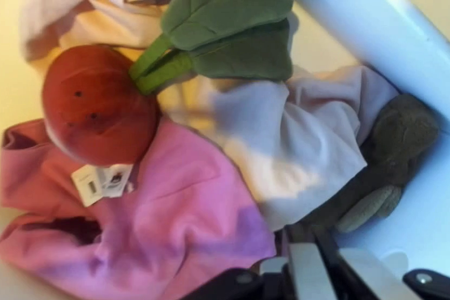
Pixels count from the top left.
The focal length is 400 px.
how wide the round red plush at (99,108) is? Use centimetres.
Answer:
about 7.2 cm
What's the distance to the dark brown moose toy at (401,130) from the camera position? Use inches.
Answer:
about 11.0 in
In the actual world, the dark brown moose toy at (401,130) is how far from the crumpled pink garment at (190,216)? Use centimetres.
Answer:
about 16.0 cm
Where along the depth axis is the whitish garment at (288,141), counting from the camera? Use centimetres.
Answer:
about 26.6 cm
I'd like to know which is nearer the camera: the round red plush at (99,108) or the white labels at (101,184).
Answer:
the round red plush
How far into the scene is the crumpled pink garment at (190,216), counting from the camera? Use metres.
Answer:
about 0.270 m
